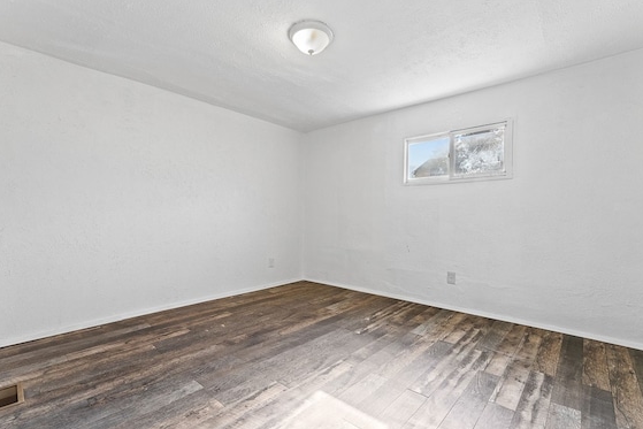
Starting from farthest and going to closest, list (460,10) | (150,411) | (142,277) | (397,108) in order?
(397,108) > (142,277) > (460,10) > (150,411)

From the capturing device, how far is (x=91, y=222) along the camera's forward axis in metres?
2.82

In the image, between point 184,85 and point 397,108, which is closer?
point 184,85

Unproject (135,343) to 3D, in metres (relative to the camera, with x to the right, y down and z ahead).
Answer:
(-1.53, 1.05, 2.40)

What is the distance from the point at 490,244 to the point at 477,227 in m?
0.22

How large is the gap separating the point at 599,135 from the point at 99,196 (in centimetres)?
460

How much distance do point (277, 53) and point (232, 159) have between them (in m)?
1.76

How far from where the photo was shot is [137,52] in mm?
2529

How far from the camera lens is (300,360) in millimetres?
2178

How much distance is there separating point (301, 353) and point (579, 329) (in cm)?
252

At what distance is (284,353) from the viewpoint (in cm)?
229

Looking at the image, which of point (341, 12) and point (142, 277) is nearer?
point (341, 12)

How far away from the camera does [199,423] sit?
4.85ft

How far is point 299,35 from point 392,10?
666mm

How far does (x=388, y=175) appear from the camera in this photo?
4043 millimetres

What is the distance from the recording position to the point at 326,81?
3.08m

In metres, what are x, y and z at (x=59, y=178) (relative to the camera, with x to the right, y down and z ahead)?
(-2.34, -0.32, 2.65)

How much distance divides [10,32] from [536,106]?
177 inches

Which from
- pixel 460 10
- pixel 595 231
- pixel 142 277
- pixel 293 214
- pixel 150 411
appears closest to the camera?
pixel 150 411

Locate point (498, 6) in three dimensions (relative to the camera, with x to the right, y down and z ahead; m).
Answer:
(1.14, -1.34, 1.99)

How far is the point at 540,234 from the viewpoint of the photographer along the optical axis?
2.93 meters

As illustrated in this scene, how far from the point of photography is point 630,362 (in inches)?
87.0

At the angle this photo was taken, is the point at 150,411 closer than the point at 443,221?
Yes
